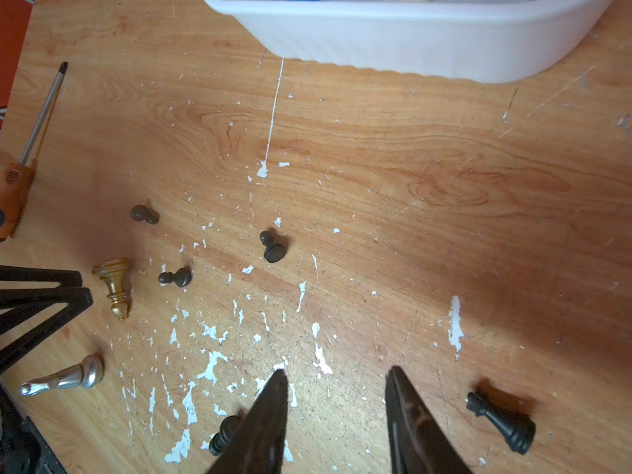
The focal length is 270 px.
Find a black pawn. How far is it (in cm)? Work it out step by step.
Location: (274, 254)
Edge pixels: (260, 237), (281, 259)
Size in pixels = √((281 - 260)² + (259 - 237)²) = 30 px
Actual size ≈ 2.3 cm
Distance = focal length · actual size / size in pixels = 270 · 2.3 / 30 = 20.7 cm
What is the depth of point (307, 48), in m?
0.182
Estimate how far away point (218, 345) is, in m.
0.221
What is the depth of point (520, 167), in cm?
14.9
